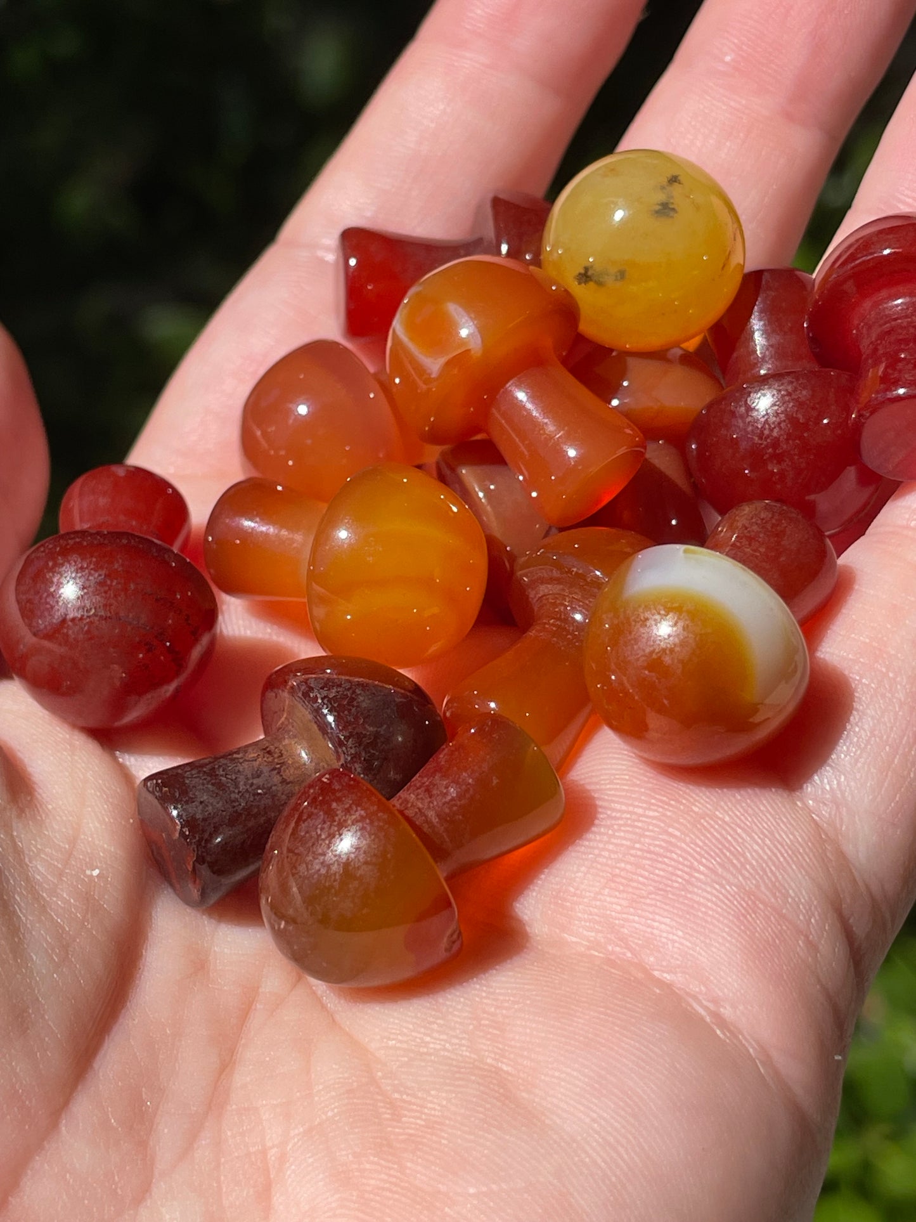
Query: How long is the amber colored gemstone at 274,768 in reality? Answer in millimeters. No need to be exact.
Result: roughly 24 mm
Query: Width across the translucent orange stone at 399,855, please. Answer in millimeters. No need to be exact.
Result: roughly 16 mm
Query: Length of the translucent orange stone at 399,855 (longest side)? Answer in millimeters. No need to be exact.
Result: roughly 24 mm
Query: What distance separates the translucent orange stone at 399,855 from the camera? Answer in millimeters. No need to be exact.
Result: roughly 145 mm
